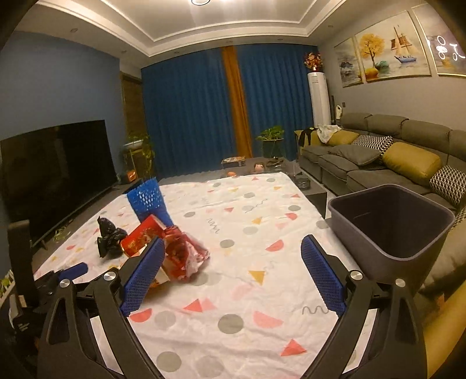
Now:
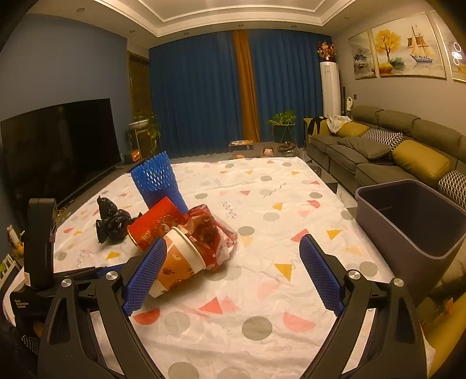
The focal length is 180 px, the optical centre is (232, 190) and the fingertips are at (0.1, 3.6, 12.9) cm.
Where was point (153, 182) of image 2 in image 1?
[145, 203]
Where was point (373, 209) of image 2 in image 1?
[342, 218]
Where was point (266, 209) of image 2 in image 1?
[246, 223]
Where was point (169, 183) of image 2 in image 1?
[158, 204]
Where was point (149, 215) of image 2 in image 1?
[136, 230]
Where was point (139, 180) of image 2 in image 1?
[133, 202]
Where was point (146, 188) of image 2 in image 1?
[139, 209]
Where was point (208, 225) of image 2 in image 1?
[179, 243]
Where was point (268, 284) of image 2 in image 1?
[242, 288]
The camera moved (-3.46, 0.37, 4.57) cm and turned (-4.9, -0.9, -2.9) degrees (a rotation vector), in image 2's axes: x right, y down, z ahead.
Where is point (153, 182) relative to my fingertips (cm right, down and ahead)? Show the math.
Same point in image 1: (145, 203)
Lens distortion: small
Without the rotation = (145, 203) rotated by (4.9, 0.9, 2.9) degrees = (148, 183)
Disparity in x = 148 - 153 = -5 px, too small to triangulate
Estimated depth ≈ 29.2 cm
Right of the camera ≈ -13.6 cm
Down from the camera ≈ -1.5 cm
From the fingertips = (right, down, depth) - fingertips = (-13.6, -1.5, 29.2) - (0.1, 3.6, 12.9) = (-13.7, -5.1, 16.3) cm
Would the fingertips close on that exact spot? no
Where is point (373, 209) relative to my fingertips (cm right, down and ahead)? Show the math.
Same point in image 1: (342, 218)
Lens distortion: too large to triangulate
Estimated depth ≈ 22.3 cm
Right of the camera ≈ 22.7 cm
Down from the camera ≈ 3.0 cm
From the fingertips = (right, down, depth) - fingertips = (22.7, 3.0, 22.3) - (0.1, 3.6, 12.9) = (22.6, -0.6, 9.4) cm
Would the fingertips close on that exact spot? no
